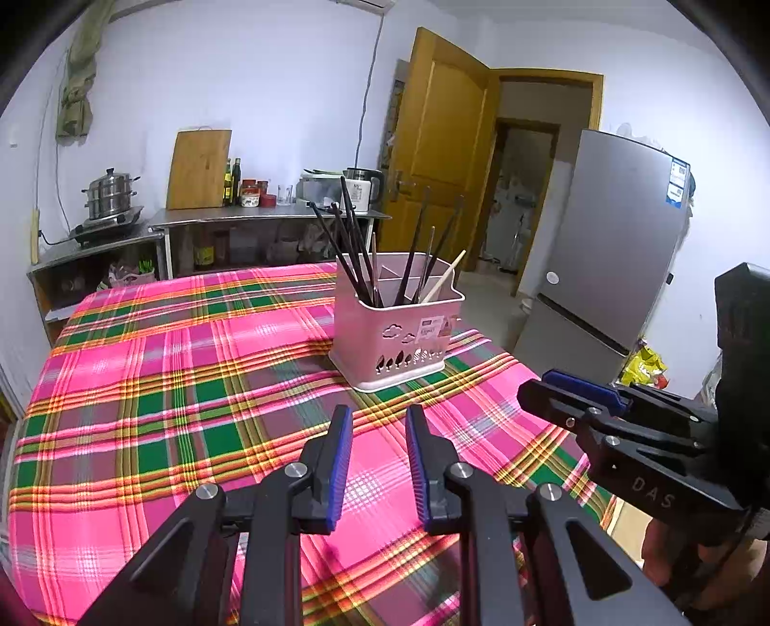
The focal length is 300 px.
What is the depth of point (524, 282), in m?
2.94
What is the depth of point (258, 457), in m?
0.25
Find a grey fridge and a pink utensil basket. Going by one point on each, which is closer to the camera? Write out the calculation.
Grey fridge: pixel (624, 220), depth: about 74.0 cm
Pink utensil basket: pixel (380, 348), depth: about 33.2 cm
Compare the depths: 33.2 < 74.0
Closer to the camera: pink utensil basket
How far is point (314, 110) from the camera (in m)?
1.33
